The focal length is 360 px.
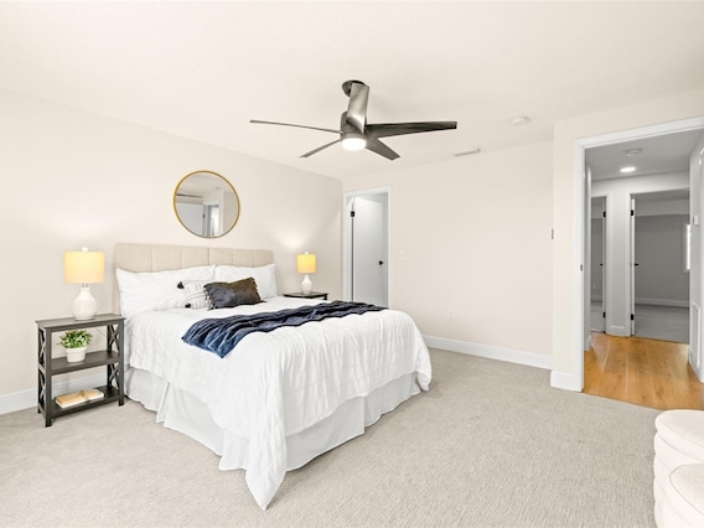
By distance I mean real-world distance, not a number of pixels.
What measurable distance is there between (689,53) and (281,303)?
367cm

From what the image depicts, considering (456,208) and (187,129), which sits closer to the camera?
(187,129)

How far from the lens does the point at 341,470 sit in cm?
205

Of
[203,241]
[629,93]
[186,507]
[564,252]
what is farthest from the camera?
[203,241]

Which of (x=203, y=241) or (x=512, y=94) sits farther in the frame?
(x=203, y=241)

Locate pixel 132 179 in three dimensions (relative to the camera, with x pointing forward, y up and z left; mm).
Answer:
(3544, 822, 2126)

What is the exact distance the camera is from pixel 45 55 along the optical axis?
2373 millimetres

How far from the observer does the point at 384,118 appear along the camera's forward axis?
10.7ft

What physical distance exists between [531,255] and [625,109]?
1649mm

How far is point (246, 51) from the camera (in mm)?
2297

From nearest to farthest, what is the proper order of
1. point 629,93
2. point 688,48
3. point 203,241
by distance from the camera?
1. point 688,48
2. point 629,93
3. point 203,241

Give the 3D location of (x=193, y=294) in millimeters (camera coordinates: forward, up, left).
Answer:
(3520, -291, 1520)

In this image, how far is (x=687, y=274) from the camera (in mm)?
8094

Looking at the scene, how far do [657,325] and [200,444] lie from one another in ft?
24.6

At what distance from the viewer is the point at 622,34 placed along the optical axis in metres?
2.07

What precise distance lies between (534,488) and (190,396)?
7.04ft

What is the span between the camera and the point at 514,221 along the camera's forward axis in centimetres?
425

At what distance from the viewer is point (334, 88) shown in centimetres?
273

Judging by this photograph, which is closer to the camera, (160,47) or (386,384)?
(160,47)

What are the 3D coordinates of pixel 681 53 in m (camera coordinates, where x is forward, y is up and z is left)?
(2.27, 1.34, -2.09)

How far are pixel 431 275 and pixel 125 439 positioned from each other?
381 centimetres

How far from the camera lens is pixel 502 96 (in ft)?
9.41

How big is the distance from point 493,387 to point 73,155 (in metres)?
4.30
